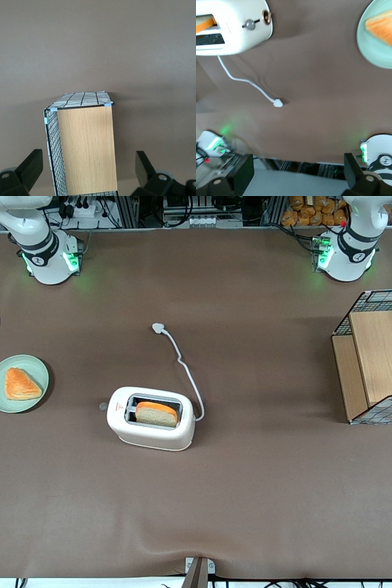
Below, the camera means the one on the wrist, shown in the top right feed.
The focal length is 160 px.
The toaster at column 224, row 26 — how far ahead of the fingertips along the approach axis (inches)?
Roughly 8.8 inches
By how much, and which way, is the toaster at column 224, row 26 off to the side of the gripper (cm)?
Left 18.5 centimetres
